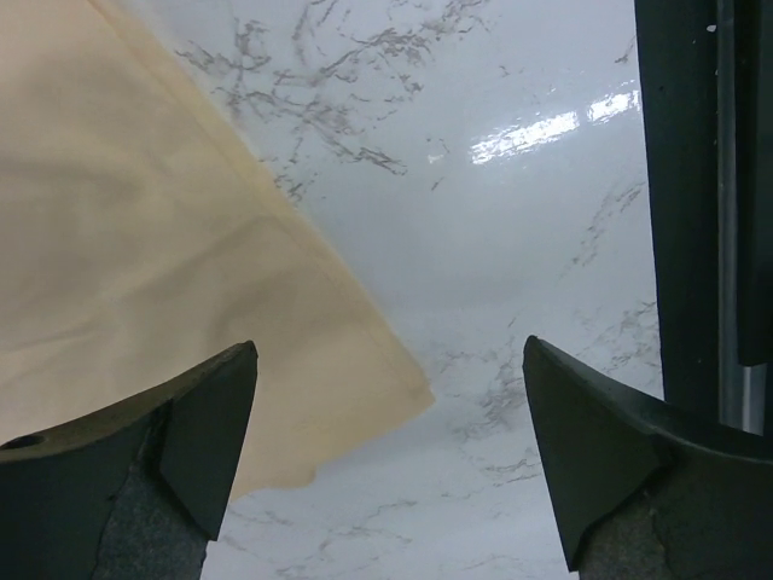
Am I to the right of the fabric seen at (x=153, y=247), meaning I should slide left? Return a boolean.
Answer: true
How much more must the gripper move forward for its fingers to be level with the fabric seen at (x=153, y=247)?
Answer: 5.2cm more.
